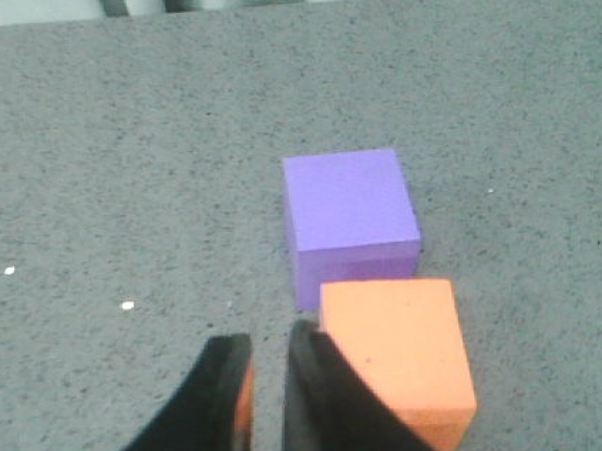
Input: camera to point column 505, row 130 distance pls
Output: 0.463 m
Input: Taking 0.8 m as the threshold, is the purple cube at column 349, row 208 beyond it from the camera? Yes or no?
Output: no
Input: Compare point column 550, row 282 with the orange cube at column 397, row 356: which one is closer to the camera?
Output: the orange cube at column 397, row 356
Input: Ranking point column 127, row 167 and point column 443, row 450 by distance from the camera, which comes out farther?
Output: point column 127, row 167
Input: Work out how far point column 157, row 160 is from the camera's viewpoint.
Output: 0.449 m
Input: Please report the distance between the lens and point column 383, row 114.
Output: 0.472 m
